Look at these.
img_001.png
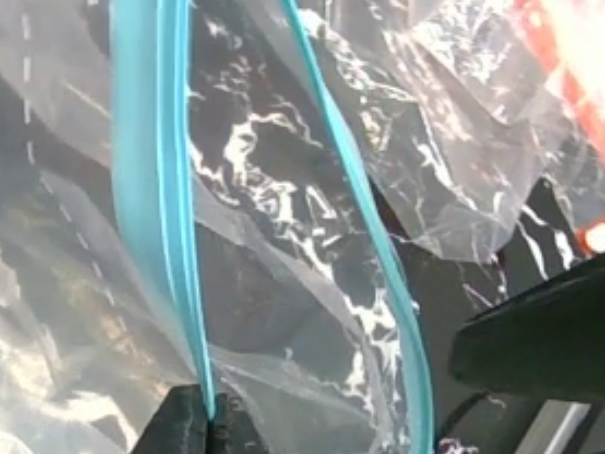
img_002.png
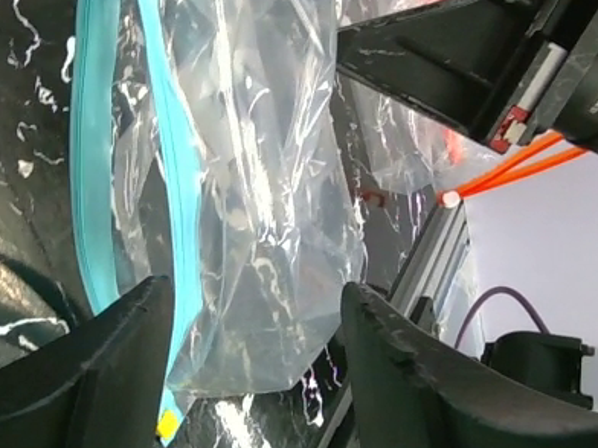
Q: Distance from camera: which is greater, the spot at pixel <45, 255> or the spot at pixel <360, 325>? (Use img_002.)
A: The spot at pixel <45, 255> lies farther out.
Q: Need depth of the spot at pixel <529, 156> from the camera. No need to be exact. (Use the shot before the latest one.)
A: Maybe 51 centimeters.
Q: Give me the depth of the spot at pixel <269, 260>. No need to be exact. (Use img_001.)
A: 39 centimeters.
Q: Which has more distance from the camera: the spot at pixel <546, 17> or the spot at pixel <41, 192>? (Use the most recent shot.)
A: The spot at pixel <546, 17>, it's more distant.
